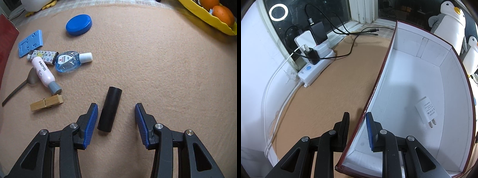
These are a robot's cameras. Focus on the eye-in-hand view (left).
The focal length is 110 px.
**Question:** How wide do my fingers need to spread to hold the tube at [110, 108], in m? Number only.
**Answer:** 0.016

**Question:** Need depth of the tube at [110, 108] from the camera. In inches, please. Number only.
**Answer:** 4.5

